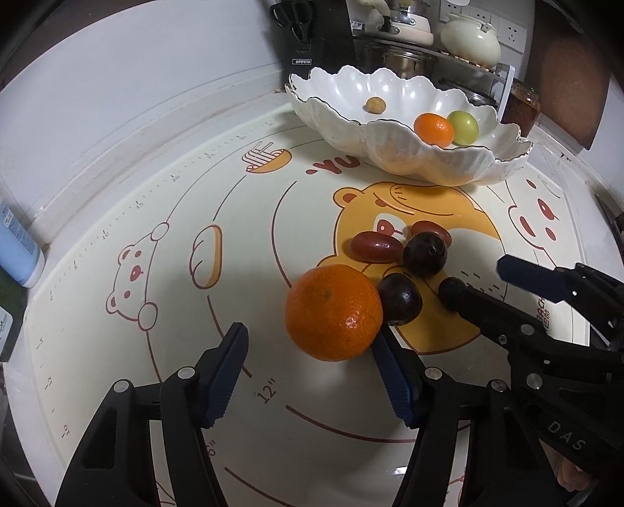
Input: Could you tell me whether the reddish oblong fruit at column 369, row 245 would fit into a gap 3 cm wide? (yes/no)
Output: yes
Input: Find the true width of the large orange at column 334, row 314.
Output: 4.3 cm
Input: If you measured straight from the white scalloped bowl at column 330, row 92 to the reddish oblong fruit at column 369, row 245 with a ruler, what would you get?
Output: 25.2 cm
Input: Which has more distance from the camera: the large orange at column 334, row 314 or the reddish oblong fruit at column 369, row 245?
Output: the reddish oblong fruit
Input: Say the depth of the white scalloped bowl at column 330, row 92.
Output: 26.2 cm
